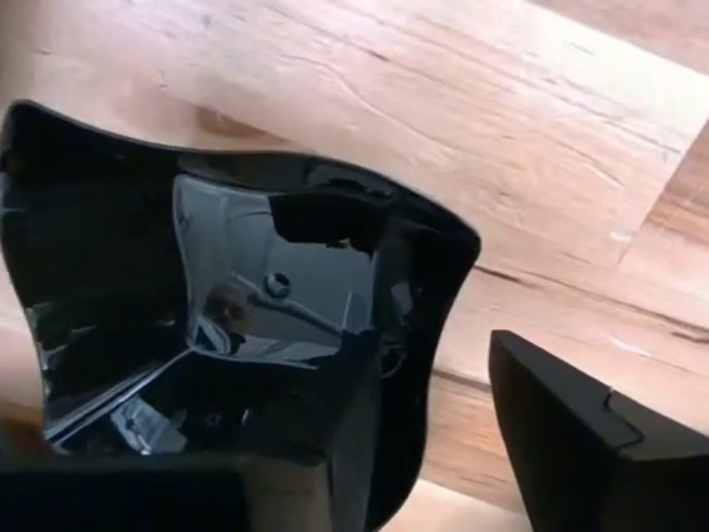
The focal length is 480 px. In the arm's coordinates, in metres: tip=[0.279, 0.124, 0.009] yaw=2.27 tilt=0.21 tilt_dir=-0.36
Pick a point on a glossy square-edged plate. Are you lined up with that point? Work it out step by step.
Glossy square-edged plate: pixel (223, 296)
Spot straight below the gripper: (443, 347)
Error right in the image: about -0.051 m
Error up in the image: about 0.009 m
Image right, in the arm's axes = (cos(yaw), sin(yaw)) = (cos(2.27), sin(2.27)) = (-0.644, 0.765)
Image up, in the arm's axes = (-sin(yaw), cos(yaw)) = (-0.765, -0.644)
Move = error right * image right + error up * image up = -0.051 * (-0.644, 0.765) + 0.009 * (-0.765, -0.644) = (0.026, -0.045) m
New position = tip + move = (0.279, 0.124) + (0.026, -0.045) = (0.305, 0.079) m
Length of the move = sqrt(0.026^2 + (-0.045)^2) = 0.052 m
Lined up (within 0.02 m)? 0.052 >= 0.02, so no
